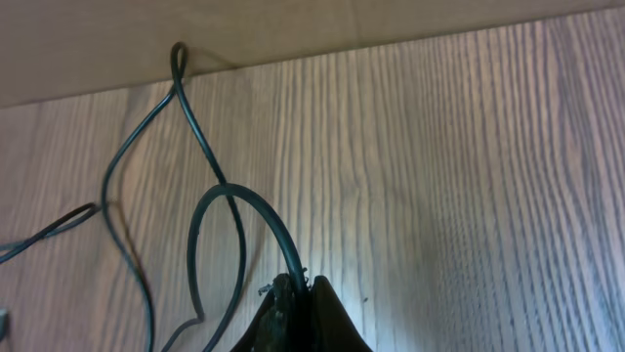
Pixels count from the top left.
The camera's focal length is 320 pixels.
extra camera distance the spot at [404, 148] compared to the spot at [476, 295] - 3.3 centimeters
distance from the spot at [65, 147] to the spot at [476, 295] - 39.2 centimeters
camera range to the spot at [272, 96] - 27.3 centimeters
